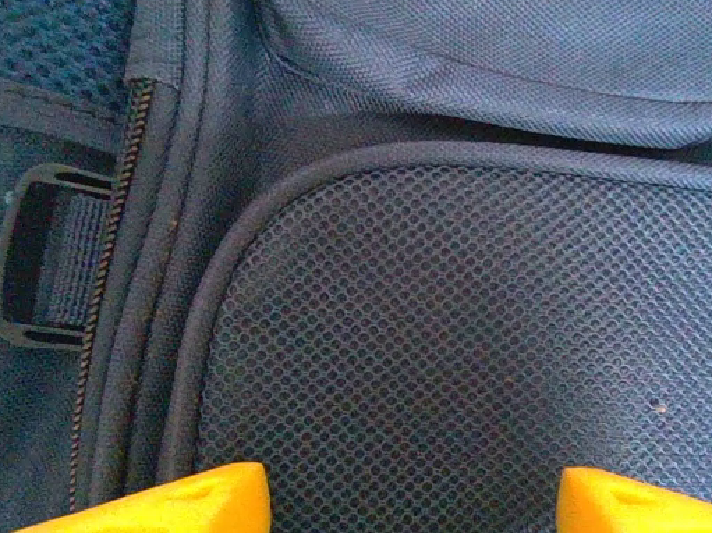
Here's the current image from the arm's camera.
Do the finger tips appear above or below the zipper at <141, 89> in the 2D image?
below
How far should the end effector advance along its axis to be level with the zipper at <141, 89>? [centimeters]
3.5
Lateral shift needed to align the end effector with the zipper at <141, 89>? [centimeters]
left 4.9
